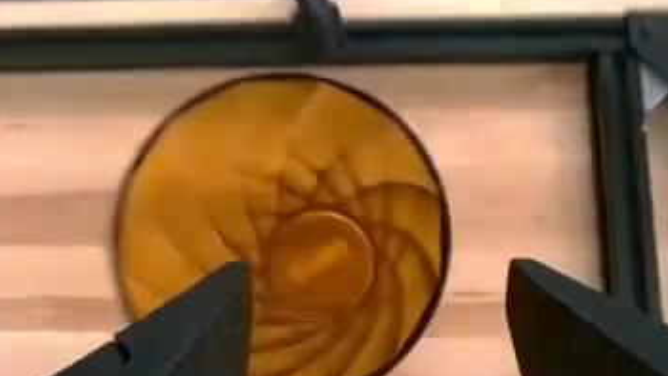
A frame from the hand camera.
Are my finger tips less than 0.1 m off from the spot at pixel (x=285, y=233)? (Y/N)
N
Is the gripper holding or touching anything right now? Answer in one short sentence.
The gripper's fingers are open and it doesn't appear to be holding anything.
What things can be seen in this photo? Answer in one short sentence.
There is a round amber see-through dish with a swirled pattern, a wooden surface, black bars forming part of a frame, and two dark gripper fingers.
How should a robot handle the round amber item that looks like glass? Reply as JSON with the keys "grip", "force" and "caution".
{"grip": "pinch the rim or side wall between the fingers", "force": "gentle", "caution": "it may be breakable, so avoid knocking it or setting it down hard"}
